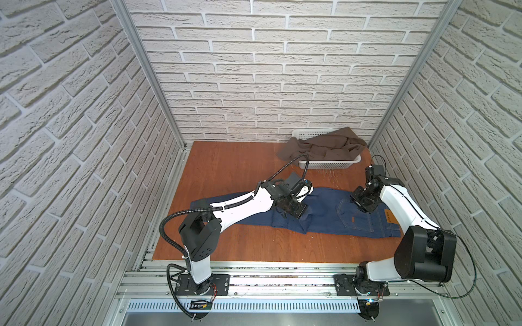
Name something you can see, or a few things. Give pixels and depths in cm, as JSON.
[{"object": "brown trousers", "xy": [342, 144], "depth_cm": 115.0}]
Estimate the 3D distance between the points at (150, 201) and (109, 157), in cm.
32.1
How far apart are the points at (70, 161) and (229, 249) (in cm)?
60.9
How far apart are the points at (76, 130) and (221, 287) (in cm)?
69.5
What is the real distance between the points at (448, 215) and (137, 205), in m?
1.238
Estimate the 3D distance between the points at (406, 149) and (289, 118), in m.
0.614
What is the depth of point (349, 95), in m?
1.036
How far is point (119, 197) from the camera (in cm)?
73.4
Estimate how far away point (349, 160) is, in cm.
107.9
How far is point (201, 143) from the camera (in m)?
1.257
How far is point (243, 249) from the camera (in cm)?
84.7
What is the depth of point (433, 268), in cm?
43.9
